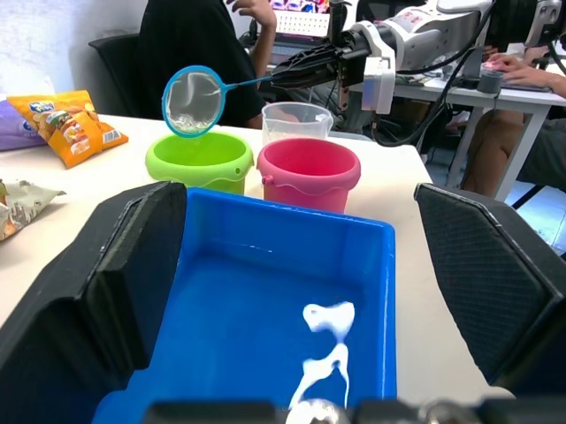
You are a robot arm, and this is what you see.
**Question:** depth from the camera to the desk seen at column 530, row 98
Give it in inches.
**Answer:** 40.0

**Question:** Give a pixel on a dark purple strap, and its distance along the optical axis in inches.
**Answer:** Not in this picture

